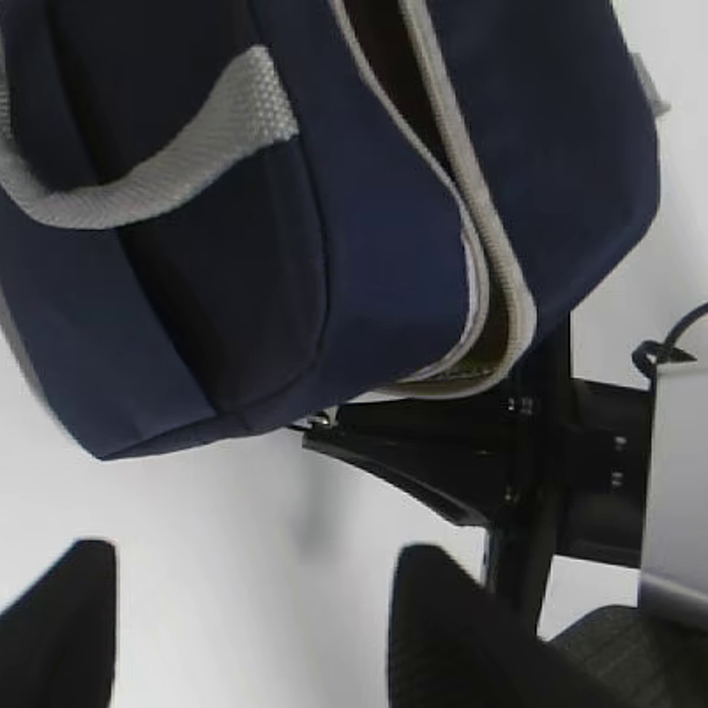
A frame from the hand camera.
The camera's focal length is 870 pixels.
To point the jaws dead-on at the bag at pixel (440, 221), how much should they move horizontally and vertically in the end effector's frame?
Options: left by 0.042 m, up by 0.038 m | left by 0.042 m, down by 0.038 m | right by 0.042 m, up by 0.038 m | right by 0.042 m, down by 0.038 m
right by 0.042 m, up by 0.038 m

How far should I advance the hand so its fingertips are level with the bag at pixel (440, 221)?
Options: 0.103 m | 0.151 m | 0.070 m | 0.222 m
0.103 m

